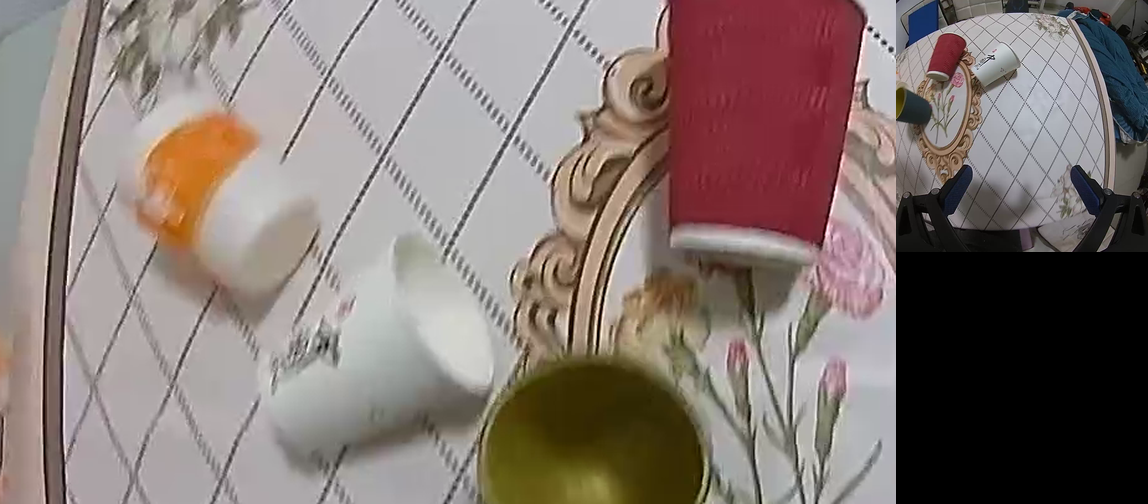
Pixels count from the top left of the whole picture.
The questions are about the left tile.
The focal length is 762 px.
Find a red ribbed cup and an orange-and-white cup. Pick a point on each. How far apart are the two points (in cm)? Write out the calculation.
Red ribbed cup: at (761, 117), depth ≈ 27.3 cm
Orange-and-white cup: at (215, 198), depth ≈ 32.0 cm
Offset in the image plane ≈ 23.3 cm
Depth offset = 32.0 - 27.3 = 4.7 cm
Straight-line distance = √(offset in the image plane² + depth offset²) = √(23.3² + 4.7²) = 23.8 cm
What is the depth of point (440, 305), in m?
0.342
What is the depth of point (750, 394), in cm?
32.1
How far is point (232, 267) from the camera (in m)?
0.333
